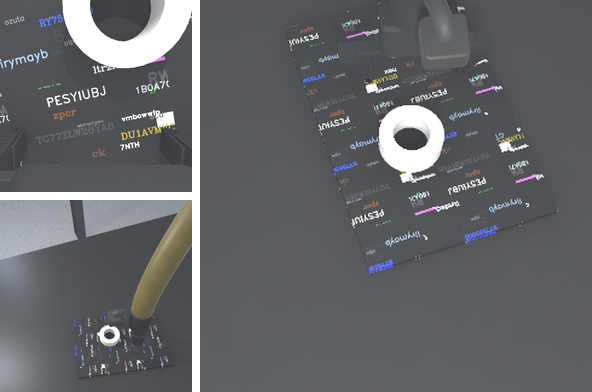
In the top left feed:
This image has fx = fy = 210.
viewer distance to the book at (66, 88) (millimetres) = 118
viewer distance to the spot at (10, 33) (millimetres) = 109
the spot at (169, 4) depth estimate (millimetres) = 93
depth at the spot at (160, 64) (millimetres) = 118
